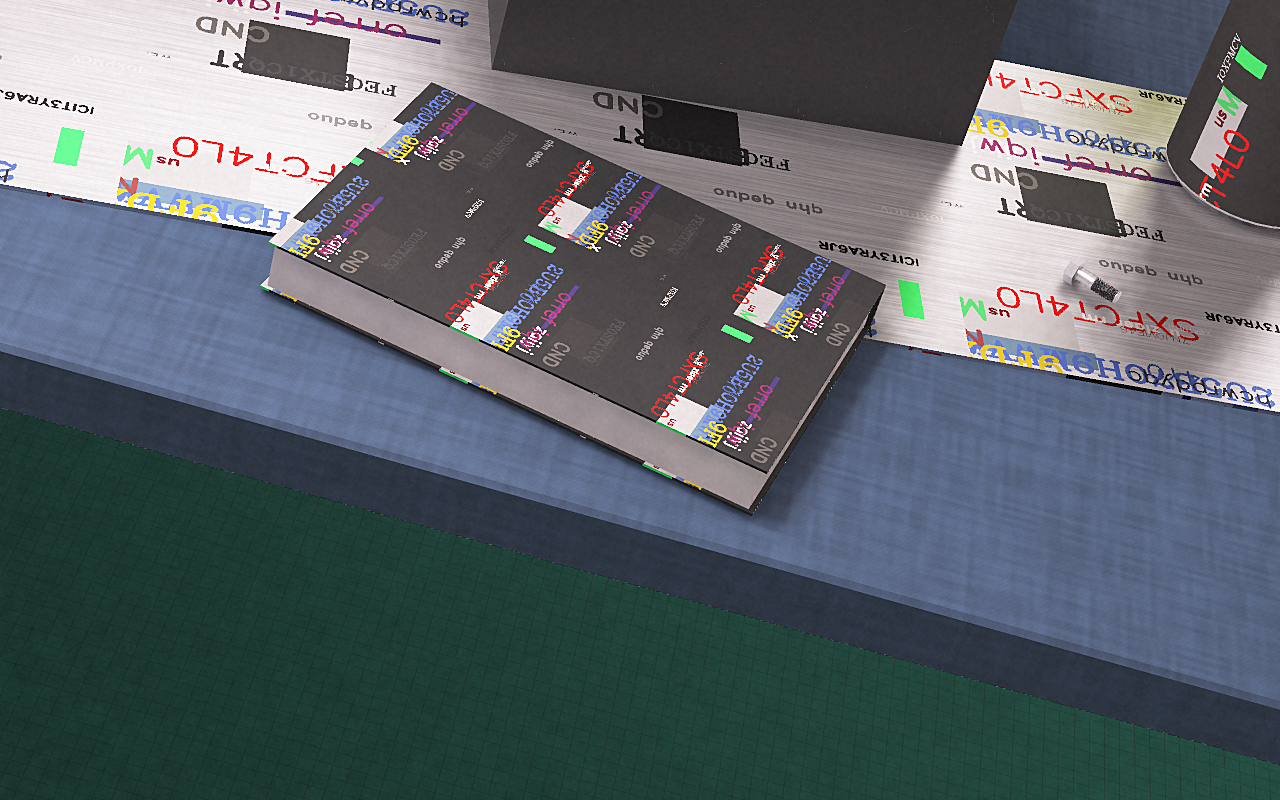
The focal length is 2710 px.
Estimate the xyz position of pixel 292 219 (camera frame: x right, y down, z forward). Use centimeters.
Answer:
(-12.1, -6.3, 94.6)

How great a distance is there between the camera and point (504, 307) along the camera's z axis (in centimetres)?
93.6

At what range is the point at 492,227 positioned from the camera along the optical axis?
0.970m

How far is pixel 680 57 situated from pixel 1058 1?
242 millimetres

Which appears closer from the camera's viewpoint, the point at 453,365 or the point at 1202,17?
the point at 453,365

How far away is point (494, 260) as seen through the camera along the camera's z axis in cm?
95.6

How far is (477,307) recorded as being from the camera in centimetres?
93.3

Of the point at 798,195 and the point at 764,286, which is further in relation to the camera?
the point at 798,195

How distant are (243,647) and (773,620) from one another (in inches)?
40.38

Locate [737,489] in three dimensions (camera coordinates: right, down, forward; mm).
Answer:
(33, 30, 913)

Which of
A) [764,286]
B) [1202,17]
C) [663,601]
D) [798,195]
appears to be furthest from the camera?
[663,601]

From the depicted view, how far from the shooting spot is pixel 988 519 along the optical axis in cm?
94.7

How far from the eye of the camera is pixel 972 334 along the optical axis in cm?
102.7

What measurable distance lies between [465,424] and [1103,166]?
356 mm

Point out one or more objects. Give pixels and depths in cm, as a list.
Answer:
- bolt (1089, 280): 106.3 cm

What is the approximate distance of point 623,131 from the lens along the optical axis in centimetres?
107.6

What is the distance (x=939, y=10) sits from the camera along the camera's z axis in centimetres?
108.4

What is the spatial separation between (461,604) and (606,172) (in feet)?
3.257
